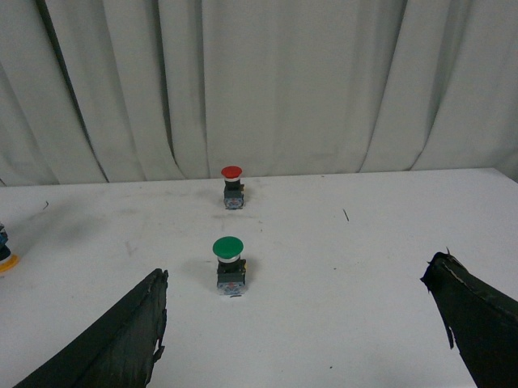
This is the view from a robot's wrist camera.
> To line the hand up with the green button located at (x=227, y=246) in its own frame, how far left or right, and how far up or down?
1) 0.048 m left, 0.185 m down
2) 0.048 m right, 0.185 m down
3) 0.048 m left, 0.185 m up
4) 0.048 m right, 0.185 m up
1
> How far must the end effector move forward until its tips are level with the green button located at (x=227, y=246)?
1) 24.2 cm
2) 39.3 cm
1
